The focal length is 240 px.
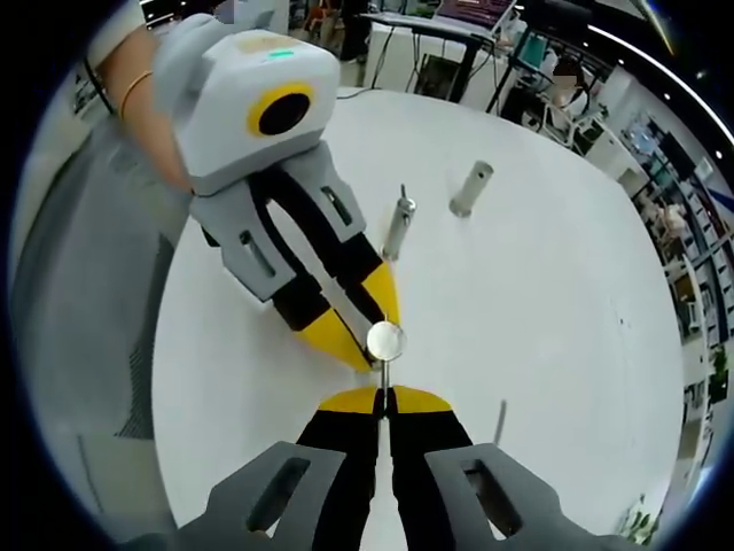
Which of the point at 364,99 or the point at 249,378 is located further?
the point at 364,99

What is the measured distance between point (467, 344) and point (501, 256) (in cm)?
10.6

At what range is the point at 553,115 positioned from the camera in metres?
1.288

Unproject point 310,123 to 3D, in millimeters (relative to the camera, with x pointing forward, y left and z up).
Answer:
(91, 31, 72)

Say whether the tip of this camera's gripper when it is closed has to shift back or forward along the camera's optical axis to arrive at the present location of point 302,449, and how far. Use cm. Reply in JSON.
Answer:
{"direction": "back", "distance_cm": 7.2}

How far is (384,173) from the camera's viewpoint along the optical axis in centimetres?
25.7

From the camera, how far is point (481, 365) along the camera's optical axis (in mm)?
180

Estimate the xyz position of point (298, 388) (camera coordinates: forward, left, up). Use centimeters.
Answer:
(15.4, 5.7, -7.7)

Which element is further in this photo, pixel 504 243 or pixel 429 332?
pixel 504 243

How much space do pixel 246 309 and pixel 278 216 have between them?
9.3 centimetres

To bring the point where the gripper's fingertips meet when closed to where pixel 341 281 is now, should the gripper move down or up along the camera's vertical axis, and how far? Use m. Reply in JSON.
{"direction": "up", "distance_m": 0.061}

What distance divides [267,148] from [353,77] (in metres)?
2.958

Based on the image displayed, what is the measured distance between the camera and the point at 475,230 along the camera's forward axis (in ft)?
0.791

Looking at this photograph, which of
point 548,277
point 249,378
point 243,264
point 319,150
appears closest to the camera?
point 243,264

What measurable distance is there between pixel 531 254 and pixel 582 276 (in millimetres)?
104

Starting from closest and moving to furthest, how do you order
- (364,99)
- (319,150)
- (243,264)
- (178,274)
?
1. (243,264)
2. (319,150)
3. (178,274)
4. (364,99)

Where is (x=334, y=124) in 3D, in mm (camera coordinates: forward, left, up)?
(292, 64, 222)

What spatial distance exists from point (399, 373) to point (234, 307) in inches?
5.49

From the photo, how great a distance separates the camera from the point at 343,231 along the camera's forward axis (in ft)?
0.425

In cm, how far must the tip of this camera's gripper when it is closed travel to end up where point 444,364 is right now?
7.0

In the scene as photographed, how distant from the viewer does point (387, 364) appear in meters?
0.122

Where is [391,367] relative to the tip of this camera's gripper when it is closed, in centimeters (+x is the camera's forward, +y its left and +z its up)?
(4.5, -0.5, -0.3)

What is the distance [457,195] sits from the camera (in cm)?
23.7

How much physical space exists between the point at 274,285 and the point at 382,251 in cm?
12.0

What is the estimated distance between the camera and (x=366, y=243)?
0.136 metres

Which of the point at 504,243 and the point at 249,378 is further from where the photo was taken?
the point at 504,243

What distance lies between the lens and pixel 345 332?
12.0cm
